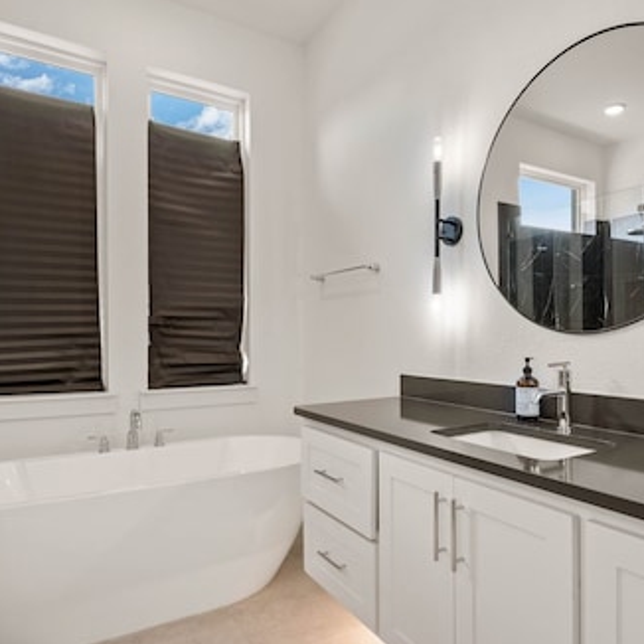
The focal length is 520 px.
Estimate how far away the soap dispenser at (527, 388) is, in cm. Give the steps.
Opposite edges: (528, 357), (527, 420)
Physical size ≈ 20.2 cm
Size in the image = sqrt((528 - 527)^2 + (420 - 357)^2) = 63 px
Distance from the camera = focal length * physical size / size in the image = 520 * 20.2 / 63 = 166.7 cm
